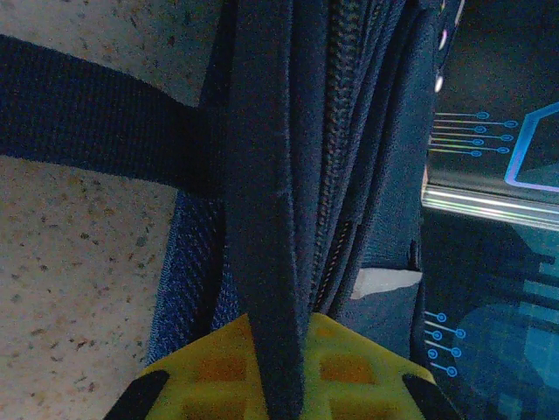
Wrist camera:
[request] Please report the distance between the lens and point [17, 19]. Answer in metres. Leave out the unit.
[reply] 0.082
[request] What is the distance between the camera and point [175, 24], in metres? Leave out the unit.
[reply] 0.120
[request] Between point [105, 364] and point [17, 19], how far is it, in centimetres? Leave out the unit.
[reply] 11.1
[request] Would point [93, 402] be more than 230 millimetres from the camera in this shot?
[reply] no
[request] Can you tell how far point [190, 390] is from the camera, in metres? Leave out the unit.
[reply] 0.057
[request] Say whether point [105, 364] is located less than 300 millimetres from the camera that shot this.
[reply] yes
